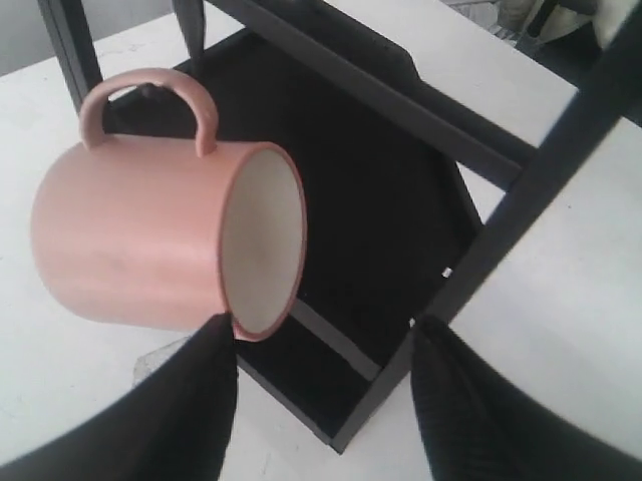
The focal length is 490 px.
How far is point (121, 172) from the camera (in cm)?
19.7
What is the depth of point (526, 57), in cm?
77.5
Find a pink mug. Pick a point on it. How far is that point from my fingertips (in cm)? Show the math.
Where the fingertips would meet: pixel (326, 349), depth ≈ 12.0 cm
Pink mug: pixel (158, 232), depth ≈ 18.3 cm
Ahead = object depth - fingertip depth = 18.3 - 12.0 = 6.3 cm
Right of the fingertips ≈ -6.1 cm
Down from the fingertips ≈ -2.6 cm
Total distance = √(ahead² + right² + down²) = √(6.3² + (-6.1)² + (-2.6)²) = 9.1 cm
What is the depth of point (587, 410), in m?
0.426
